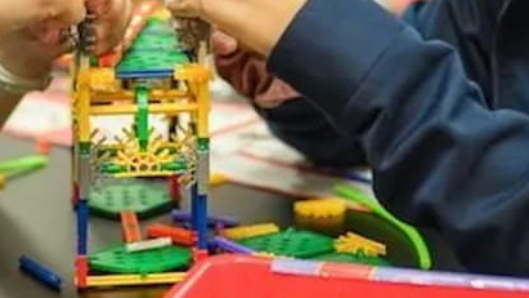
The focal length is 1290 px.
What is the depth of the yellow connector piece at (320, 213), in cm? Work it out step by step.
Endpoints: (292, 210), (346, 215)
Real size ≈ 4.3 cm
Size in the image = √((346 - 292)² + (215 - 210)²) = 54 px
Depth = focal length × real size / size in the image = 1290 × 4.3 / 54 = 102.7 cm
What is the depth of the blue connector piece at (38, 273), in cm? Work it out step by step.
Endpoints: (18, 259), (62, 287)
Real size ≈ 3.6 cm
Size in the image = √((62 - 18)² + (287 - 259)²) = 52 px
Depth = focal length × real size / size in the image = 1290 × 3.6 / 52 = 89.3 cm
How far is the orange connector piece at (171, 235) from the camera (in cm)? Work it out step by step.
Endpoints: (145, 228), (196, 239)
Real size ≈ 3.8 cm
Size in the image = √((196 - 145)² + (239 - 228)²) = 52 px
Depth = focal length × real size / size in the image = 1290 × 3.8 / 52 = 94.3 cm
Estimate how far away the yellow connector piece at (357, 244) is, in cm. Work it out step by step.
Endpoints: (334, 241), (386, 248)
Real size ≈ 3.8 cm
Size in the image = √((386 - 334)² + (248 - 241)²) = 52 px
Depth = focal length × real size / size in the image = 1290 × 3.8 / 52 = 94.3 cm
